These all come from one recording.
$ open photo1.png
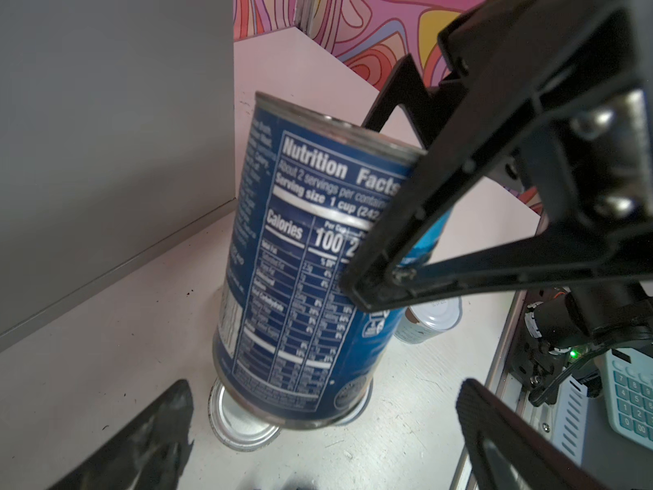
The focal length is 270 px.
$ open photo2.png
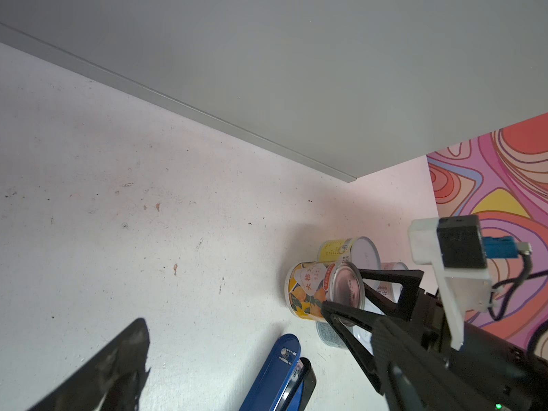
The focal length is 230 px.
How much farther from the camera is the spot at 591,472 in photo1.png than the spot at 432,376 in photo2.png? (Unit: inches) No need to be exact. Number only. 11
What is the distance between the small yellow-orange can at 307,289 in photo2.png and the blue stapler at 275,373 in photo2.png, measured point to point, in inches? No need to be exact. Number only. 4
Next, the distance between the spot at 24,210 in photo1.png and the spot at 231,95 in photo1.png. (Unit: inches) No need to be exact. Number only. 7
